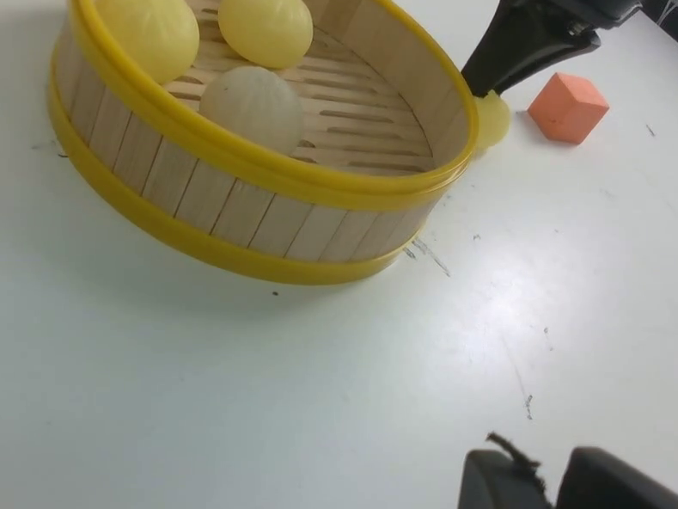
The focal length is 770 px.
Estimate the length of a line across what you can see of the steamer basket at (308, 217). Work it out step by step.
Real span ≈ 21.7 cm
Edge pixels: (58, 138), (474, 138)
Span in the image = 474 − 58 = 416 px
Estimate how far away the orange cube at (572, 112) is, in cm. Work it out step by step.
Real span ≈ 4.6 cm
Edge pixels: (543, 89), (592, 128)
Span in the image = √((592 − 543)² + (128 − 89)²) = 63 px
Depth = focal length × real span / span in the image = 770 × 4.6 / 63 = 56.2 cm
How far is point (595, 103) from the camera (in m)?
0.566
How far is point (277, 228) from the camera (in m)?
0.355
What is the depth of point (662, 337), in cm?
47.4
